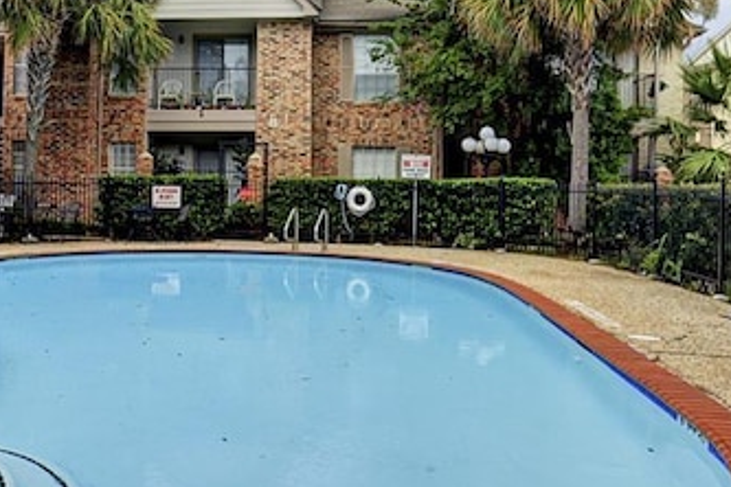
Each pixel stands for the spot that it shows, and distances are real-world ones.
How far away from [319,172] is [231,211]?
3.67 metres

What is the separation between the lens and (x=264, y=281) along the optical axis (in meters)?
13.1

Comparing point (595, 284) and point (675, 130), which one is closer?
point (595, 284)

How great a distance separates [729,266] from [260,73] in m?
13.7

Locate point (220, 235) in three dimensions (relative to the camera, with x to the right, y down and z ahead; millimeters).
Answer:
(-3463, -193, 18890)

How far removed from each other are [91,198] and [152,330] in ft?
41.4

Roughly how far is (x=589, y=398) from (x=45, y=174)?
18.9 meters

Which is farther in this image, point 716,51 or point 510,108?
point 510,108

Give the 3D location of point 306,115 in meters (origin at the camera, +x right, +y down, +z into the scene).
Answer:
(-1.60, -3.41, 21.20)

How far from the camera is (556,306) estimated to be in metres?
9.63

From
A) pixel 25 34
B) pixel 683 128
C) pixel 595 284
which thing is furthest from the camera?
pixel 683 128

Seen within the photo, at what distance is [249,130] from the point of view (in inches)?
852

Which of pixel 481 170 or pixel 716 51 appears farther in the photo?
pixel 481 170

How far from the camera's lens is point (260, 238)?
19068 mm

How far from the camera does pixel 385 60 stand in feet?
71.4

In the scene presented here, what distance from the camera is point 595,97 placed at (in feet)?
66.2

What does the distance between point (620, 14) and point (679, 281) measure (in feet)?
21.4

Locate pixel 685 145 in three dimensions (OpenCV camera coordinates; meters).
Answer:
(7.94, -2.46, 20.89)

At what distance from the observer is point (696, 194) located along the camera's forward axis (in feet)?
38.6

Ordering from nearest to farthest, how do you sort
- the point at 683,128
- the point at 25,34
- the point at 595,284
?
the point at 595,284 < the point at 25,34 < the point at 683,128

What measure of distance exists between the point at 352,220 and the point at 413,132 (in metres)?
4.62

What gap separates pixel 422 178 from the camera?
17843 millimetres

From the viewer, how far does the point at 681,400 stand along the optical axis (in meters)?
5.47
